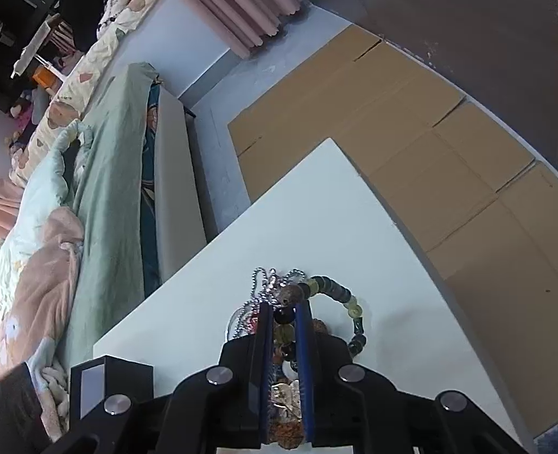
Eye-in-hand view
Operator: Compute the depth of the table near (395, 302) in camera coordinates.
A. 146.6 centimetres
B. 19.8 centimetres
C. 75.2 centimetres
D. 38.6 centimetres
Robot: B.
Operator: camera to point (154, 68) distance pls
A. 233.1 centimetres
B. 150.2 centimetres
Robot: B.
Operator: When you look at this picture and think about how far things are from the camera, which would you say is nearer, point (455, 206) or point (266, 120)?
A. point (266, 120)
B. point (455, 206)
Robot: B.
